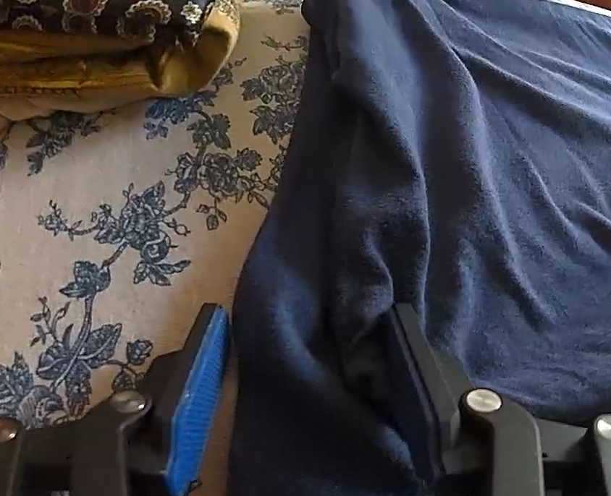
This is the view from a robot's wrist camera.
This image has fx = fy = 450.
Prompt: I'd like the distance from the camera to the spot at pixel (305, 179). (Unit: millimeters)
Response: 148 mm

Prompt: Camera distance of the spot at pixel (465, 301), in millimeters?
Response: 126 mm

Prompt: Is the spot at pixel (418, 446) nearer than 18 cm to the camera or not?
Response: yep

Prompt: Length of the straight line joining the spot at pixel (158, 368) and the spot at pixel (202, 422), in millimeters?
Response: 15 mm

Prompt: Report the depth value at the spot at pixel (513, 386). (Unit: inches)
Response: 4.6 in

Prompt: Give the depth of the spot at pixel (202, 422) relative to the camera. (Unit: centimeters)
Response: 8.8 cm

